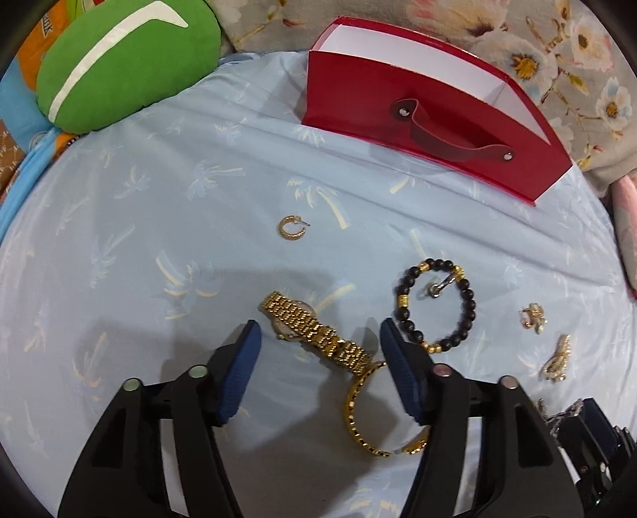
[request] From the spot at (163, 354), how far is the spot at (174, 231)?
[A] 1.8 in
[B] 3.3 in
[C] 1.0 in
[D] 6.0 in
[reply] B
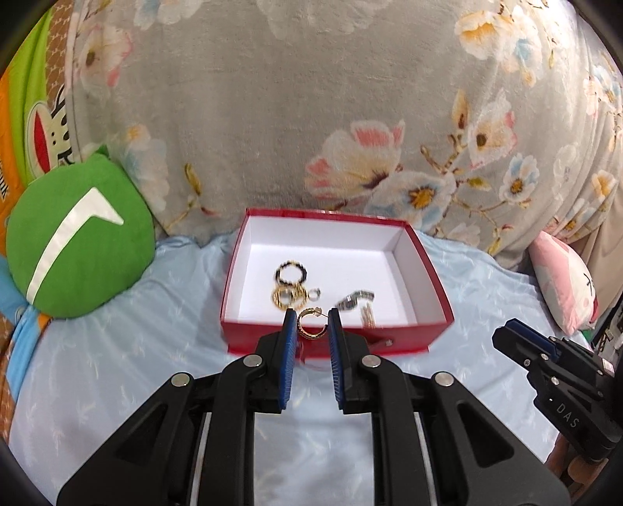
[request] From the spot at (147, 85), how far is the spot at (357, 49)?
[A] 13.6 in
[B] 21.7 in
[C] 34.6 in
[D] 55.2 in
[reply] A
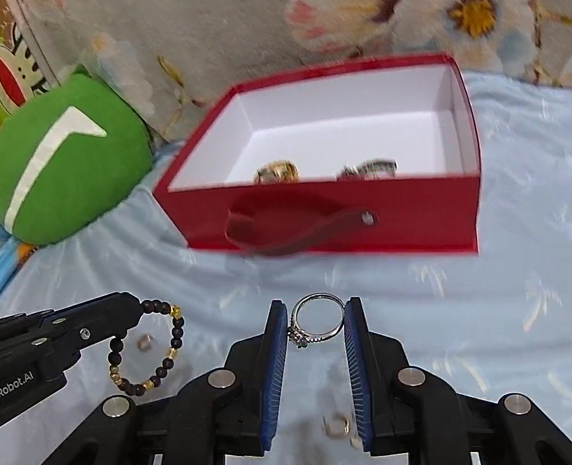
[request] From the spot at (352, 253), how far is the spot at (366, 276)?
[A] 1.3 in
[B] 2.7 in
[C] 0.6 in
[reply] A
